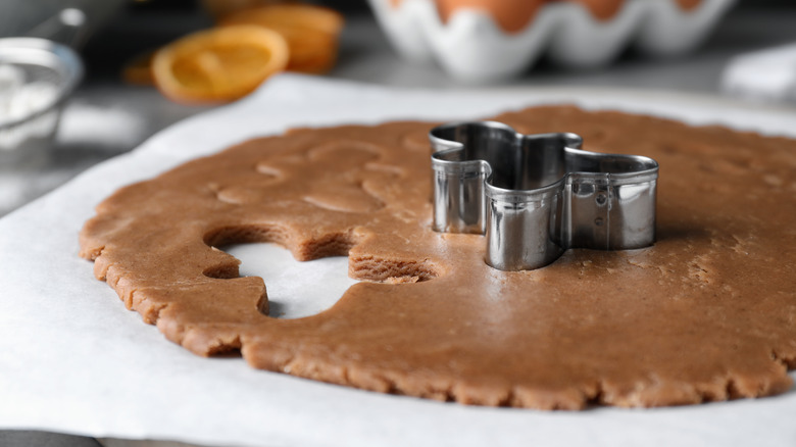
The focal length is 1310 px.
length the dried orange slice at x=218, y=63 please 68 mm
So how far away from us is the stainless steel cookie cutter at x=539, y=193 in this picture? 395 mm
